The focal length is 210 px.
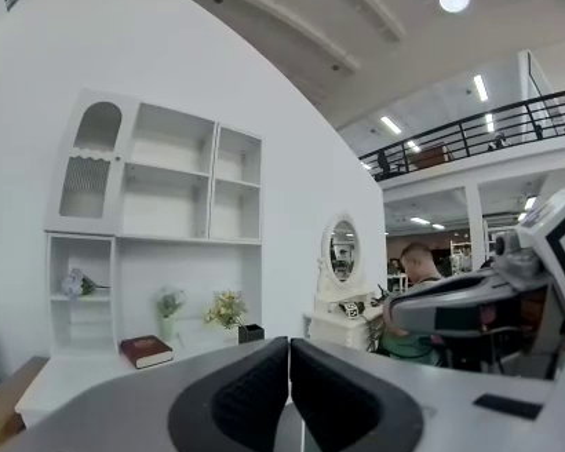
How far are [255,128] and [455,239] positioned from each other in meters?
6.779

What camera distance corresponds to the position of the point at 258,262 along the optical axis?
3.720ft

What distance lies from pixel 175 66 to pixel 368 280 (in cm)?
252.8

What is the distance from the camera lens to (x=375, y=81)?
442.2 cm

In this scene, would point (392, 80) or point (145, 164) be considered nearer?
point (145, 164)

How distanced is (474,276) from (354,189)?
2.195 metres

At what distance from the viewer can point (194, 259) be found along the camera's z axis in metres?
1.137

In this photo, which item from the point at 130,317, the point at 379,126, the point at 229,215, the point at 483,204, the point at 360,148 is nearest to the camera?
the point at 130,317

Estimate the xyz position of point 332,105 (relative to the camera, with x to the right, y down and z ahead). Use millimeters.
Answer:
(1388, -3408, 5334)

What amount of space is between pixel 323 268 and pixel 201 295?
1001 mm

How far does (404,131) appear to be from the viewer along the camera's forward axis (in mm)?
4735

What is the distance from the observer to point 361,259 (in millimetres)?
2047

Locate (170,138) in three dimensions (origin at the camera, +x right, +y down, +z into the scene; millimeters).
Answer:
(-668, -525, 1117)

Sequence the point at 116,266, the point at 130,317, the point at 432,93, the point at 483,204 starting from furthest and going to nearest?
1. the point at 432,93
2. the point at 483,204
3. the point at 130,317
4. the point at 116,266

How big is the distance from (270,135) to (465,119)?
4.304 metres

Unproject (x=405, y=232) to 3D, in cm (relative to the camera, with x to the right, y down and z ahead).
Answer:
(381.1, 16.7, 585.4)

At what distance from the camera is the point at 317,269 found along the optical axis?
5.579ft

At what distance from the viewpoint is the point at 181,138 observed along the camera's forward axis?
115.5cm

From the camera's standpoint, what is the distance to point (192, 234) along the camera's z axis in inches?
44.93

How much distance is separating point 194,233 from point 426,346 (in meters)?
1.491

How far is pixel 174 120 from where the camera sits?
3.253ft

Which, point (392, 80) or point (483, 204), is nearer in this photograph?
point (483, 204)
